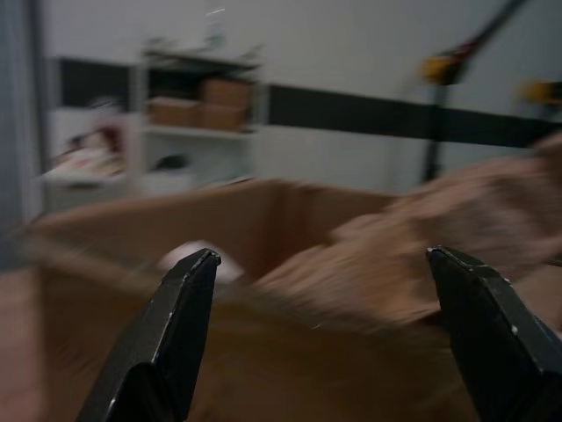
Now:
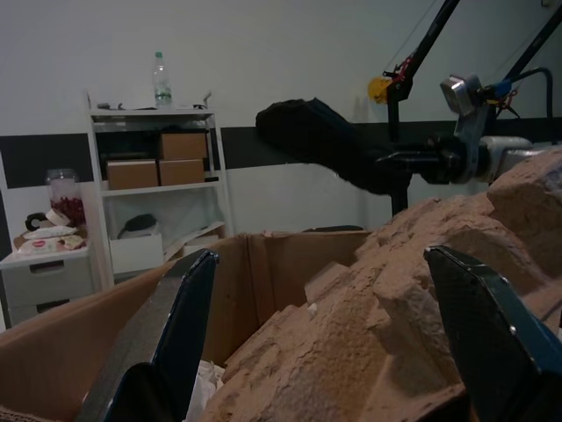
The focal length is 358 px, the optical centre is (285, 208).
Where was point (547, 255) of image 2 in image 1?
out of view
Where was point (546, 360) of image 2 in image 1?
on the gripper
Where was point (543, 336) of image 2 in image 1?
on the gripper
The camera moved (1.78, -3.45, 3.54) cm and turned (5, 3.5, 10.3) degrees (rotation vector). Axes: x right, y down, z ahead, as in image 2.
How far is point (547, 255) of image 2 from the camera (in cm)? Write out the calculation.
Same point in image 1: out of view, so can't triangulate
Depth ≈ 17.9 cm
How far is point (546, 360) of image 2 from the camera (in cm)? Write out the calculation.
Same point in image 1: it moves with the camera, so can't triangulate
Depth ≈ 6.6 cm
